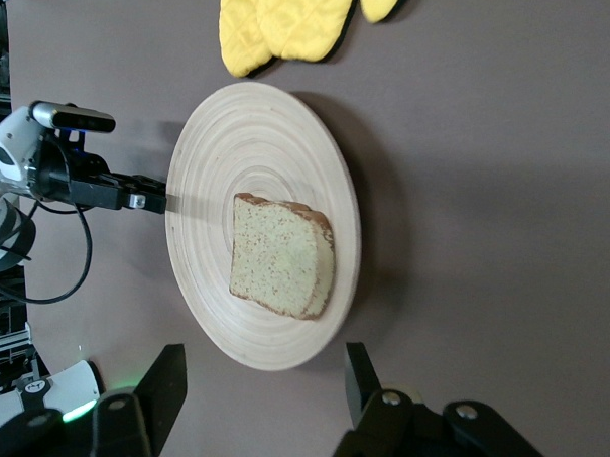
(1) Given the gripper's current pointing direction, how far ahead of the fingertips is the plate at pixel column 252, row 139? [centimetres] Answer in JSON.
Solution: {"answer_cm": 27.0}
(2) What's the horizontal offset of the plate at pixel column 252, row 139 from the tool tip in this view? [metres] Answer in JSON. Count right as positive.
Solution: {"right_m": -0.027}
